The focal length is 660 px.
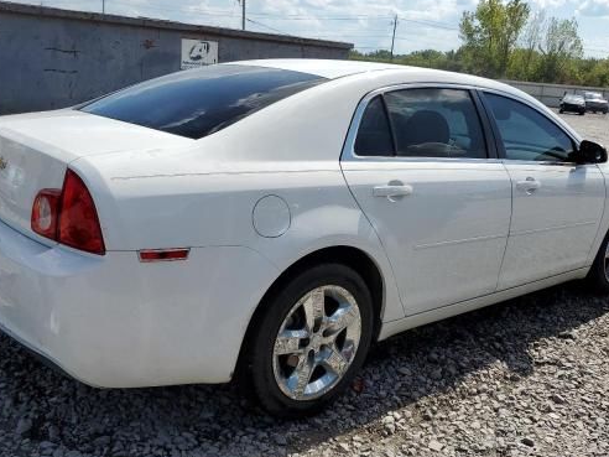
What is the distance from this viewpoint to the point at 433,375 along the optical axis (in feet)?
12.0

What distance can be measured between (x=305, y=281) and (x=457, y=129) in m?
1.46

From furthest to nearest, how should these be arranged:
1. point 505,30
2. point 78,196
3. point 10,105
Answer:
point 505,30 → point 10,105 → point 78,196

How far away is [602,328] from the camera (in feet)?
14.9

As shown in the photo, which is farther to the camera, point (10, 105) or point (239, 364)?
point (10, 105)

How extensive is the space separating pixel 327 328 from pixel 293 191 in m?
0.68

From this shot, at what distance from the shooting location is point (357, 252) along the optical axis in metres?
3.04

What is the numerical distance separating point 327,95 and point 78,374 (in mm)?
1607

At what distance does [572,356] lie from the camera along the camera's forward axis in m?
4.07

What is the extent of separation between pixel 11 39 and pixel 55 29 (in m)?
0.63

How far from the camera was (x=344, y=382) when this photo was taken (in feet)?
10.4

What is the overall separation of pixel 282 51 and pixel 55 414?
963 centimetres

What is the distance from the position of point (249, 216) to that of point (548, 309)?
121 inches

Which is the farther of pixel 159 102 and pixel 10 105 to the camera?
pixel 10 105

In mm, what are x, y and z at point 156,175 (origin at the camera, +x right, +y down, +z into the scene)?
(-543, -196, 2437)

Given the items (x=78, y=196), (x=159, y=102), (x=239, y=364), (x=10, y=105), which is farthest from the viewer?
(x=10, y=105)

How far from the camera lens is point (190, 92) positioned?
3365mm

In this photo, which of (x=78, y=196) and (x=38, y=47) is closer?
(x=78, y=196)

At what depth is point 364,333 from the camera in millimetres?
3181

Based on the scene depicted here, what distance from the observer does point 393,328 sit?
3398 mm

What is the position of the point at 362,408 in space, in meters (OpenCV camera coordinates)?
(0.28, 0.89, 3.27)

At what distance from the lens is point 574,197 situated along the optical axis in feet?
14.1

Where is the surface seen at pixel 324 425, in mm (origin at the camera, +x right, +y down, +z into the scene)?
(96, 916, 3090)
